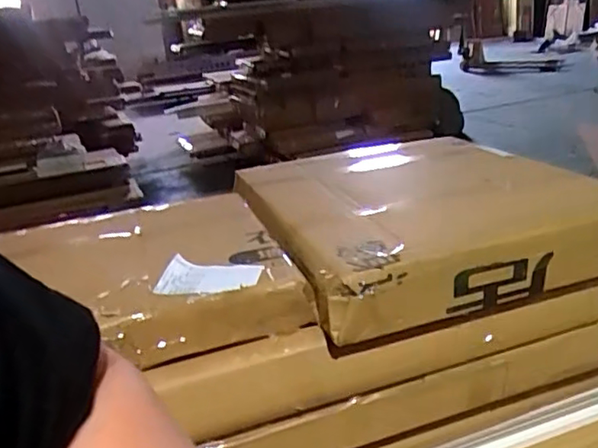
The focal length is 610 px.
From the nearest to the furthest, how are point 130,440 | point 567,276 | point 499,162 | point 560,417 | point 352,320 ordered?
point 130,440 → point 352,320 → point 567,276 → point 560,417 → point 499,162

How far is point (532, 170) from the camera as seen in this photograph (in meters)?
1.09

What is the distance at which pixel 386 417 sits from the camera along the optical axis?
85.3 centimetres

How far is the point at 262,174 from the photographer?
131.3 cm

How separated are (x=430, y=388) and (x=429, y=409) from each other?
33 millimetres

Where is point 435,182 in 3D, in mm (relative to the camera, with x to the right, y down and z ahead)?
(258, -79, 1140)

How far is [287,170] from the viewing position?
1264mm

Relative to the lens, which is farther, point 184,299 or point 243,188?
point 243,188

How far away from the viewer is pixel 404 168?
47.25 inches

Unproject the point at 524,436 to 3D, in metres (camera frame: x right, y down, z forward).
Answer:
(0.385, 0.364, 1.019)

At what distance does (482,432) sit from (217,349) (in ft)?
1.58

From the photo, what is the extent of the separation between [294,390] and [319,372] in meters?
0.04

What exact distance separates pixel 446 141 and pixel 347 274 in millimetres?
655

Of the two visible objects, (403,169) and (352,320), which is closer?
(352,320)

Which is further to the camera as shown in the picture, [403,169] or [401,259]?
[403,169]

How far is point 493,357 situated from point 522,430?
0.772 feet

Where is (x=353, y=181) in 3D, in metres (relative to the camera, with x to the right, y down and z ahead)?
(0.111, -0.086, 1.231)

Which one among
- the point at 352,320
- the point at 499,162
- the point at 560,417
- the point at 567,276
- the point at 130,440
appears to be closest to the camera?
the point at 130,440

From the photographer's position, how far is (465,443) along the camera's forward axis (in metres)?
0.98

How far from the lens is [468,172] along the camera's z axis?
1.14 metres

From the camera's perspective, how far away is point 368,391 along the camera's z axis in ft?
2.72

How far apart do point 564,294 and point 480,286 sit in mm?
159

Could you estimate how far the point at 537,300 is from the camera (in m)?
0.84
